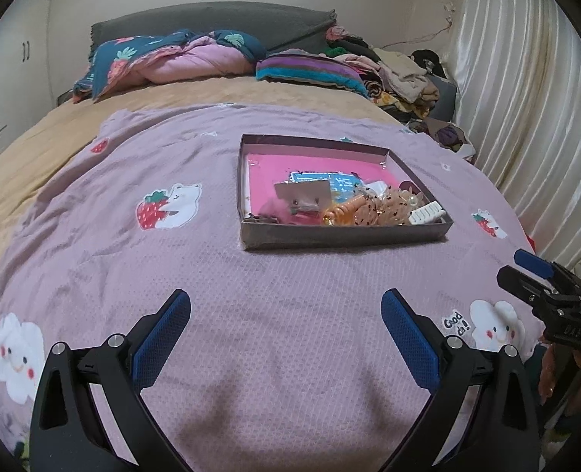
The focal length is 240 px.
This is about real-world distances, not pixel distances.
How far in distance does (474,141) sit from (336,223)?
1830mm

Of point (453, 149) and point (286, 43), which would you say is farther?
point (286, 43)

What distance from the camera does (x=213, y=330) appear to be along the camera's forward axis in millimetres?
180

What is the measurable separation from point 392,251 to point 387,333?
116 mm

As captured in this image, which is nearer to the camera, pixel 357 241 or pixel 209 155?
pixel 357 241

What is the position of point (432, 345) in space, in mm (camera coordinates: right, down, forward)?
(50, 39, 65)

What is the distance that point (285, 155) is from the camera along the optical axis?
413 mm

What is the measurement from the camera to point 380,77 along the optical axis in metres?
1.366

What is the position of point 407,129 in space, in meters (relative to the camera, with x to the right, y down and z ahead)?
(0.416, -0.373, 0.693)

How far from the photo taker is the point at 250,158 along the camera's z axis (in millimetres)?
390

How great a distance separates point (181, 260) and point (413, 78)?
1963 millimetres

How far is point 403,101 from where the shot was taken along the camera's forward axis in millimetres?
1445

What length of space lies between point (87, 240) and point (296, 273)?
264 millimetres

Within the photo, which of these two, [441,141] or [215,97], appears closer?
[215,97]

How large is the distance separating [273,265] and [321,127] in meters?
0.441

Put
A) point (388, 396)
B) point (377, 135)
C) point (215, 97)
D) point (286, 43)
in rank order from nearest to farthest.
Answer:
point (388, 396), point (377, 135), point (215, 97), point (286, 43)

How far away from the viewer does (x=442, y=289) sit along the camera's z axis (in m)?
0.245

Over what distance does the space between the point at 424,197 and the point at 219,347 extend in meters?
0.366

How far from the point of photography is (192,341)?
17.0 centimetres

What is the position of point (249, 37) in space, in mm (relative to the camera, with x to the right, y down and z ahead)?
(-217, -1091, 937)

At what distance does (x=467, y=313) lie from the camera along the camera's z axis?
223 mm

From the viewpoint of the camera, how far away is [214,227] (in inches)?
10.43

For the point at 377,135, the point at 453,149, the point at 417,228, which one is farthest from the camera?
the point at 453,149
